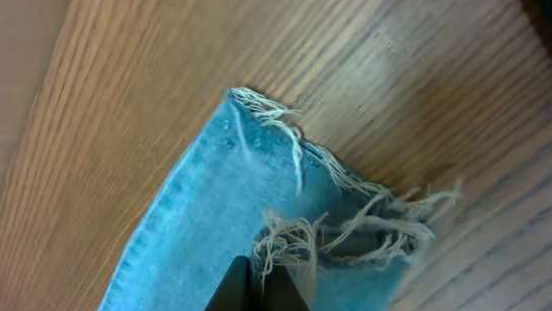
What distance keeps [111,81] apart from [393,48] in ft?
0.59

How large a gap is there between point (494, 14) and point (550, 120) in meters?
0.05

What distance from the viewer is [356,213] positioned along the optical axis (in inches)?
6.48

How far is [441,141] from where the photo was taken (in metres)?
0.15

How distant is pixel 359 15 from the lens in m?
0.15

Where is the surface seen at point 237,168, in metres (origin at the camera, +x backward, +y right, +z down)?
(-0.186, -0.022, 0.007)

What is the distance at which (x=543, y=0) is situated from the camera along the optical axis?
12.7 cm

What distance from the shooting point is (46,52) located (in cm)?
24.0

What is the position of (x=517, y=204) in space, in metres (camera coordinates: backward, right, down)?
(-0.145, 0.103, 0.021)

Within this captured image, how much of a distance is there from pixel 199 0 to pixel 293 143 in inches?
3.86

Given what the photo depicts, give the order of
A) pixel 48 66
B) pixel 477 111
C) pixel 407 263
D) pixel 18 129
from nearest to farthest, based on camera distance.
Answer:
1. pixel 477 111
2. pixel 407 263
3. pixel 48 66
4. pixel 18 129

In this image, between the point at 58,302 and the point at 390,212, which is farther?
the point at 58,302

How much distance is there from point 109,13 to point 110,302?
0.22m

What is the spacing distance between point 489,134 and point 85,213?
279 mm

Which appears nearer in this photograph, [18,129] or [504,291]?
[504,291]

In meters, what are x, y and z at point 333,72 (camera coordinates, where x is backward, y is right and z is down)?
(-0.163, 0.028, -0.041)

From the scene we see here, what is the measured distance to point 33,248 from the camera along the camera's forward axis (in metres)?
0.30

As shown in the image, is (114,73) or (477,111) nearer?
(477,111)

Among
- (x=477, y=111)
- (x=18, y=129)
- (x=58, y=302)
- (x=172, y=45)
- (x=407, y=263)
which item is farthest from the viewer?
(x=58, y=302)

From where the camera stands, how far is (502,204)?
0.15 m

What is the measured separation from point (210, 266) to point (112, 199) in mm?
98

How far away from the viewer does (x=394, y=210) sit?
0.16 meters

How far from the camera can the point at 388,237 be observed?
16.2cm
